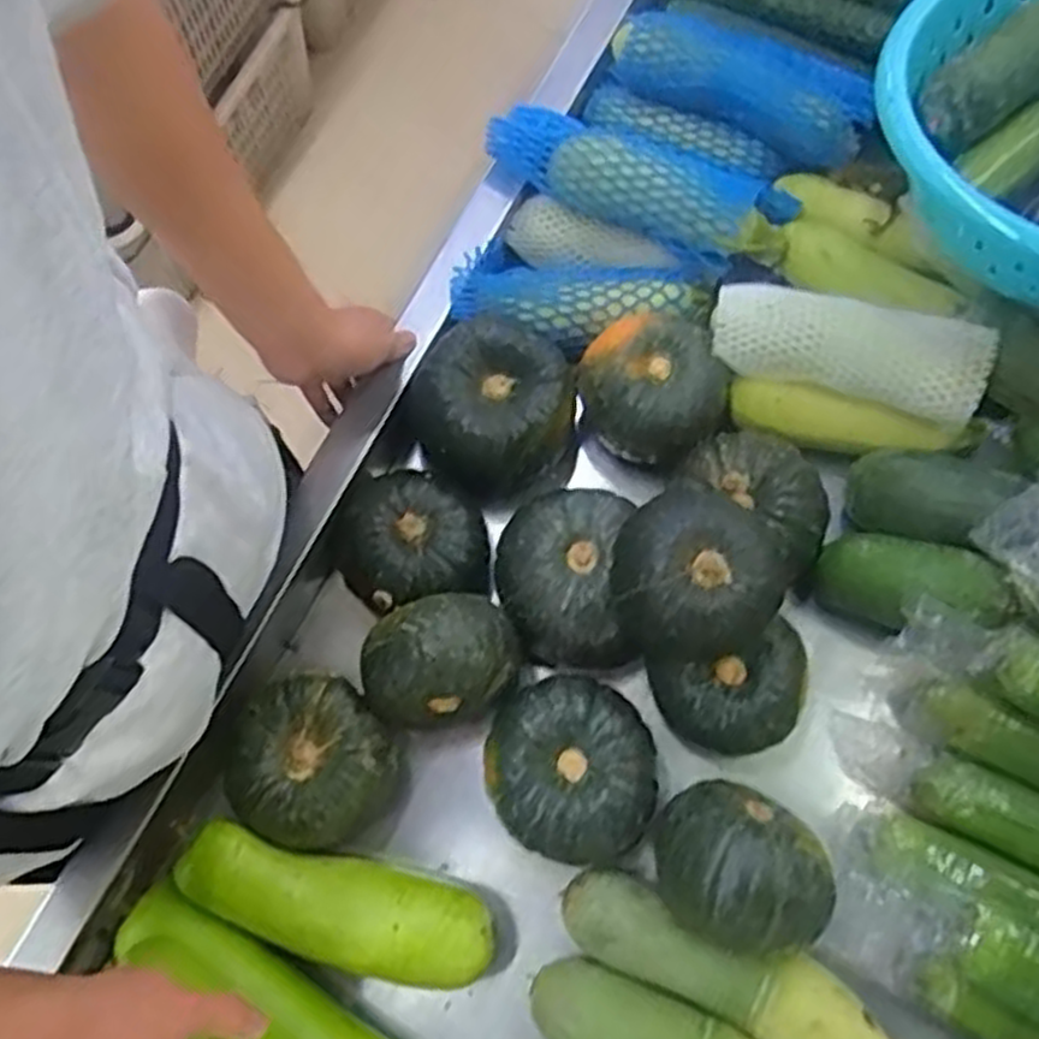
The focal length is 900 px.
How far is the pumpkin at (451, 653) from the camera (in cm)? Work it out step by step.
Opposite edges: (359, 660), (522, 660)
True span ≈ 11.0 cm
Apparent span = 522 − 359 = 163 px
Distance = focal length × true span ÷ apparent span = 900 × 11.0 ÷ 163 = 60.7 cm
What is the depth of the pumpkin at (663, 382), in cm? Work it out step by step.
Opposite edges: (653, 313), (653, 470)
True span ≈ 11.7 cm
Apparent span = 470 − 313 = 157 px
Distance = focal length × true span ÷ apparent span = 900 × 11.7 ÷ 157 = 67.1 cm
